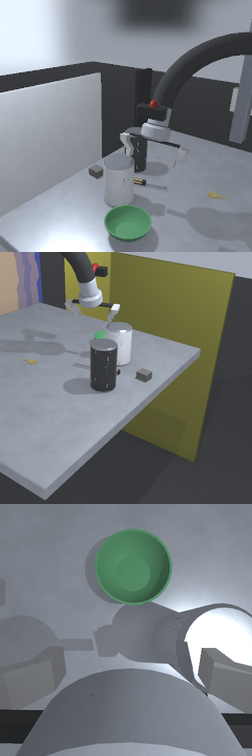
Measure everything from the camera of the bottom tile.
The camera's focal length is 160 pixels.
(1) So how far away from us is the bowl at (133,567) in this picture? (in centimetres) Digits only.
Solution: 23
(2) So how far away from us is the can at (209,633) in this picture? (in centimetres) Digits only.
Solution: 12
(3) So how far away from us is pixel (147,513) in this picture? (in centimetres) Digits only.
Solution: 23
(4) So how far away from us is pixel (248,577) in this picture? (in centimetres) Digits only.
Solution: 23
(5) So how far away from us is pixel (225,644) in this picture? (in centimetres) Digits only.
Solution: 12
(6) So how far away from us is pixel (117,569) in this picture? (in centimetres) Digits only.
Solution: 23
